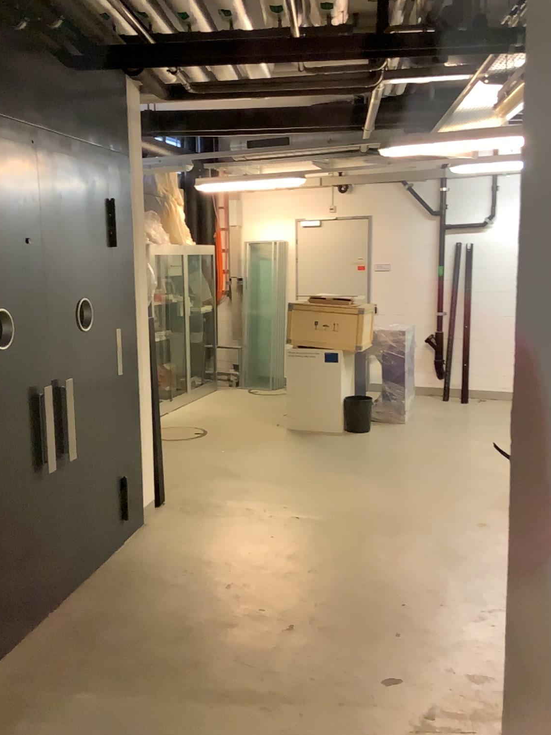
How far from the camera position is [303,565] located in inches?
185

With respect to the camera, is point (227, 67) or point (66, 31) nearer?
point (66, 31)

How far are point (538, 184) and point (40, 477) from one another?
3.58 metres

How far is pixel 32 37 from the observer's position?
2.23 metres

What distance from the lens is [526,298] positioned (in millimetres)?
829

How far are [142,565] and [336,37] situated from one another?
3131 millimetres

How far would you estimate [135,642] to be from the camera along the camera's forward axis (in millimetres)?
3776

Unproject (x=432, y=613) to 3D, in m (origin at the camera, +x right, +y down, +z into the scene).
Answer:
(0.80, 1.26, 4.02)

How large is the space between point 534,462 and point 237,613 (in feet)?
11.4

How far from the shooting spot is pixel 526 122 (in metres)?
0.87

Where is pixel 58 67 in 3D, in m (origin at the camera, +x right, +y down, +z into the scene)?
(-0.63, -0.87, 2.24)

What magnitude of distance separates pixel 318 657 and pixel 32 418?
1808mm

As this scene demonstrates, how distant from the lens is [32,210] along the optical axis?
384 centimetres

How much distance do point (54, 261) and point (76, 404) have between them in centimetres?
87

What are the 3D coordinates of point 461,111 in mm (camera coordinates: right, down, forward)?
(523, -722, 2215)

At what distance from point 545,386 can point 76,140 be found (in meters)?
1.87

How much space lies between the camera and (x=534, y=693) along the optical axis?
814 millimetres

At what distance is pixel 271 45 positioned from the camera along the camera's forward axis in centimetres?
349

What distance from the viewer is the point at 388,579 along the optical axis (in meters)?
4.45
